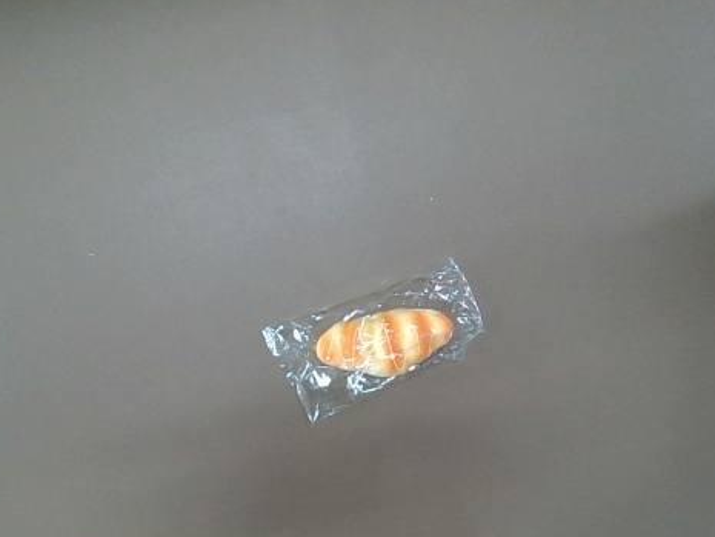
Give the true size of the bread roll located at (380, 340) along its longest axis. In centimetres, please. No need to be exact.
Physically, the bread roll located at (380, 340) is about 14 centimetres in length.

Could you tell me the width of the bread roll located at (380, 340)? In centimetres, please. No need to be exact.
Measured across, the bread roll located at (380, 340) comes to 7 centimetres.

If I'm looking through this camera, how far away is the bread roll located at (380, 340)? In centimetres, please. No need to be exact.
The distance from the camera to the bread roll located at (380, 340) is 60 centimetres.

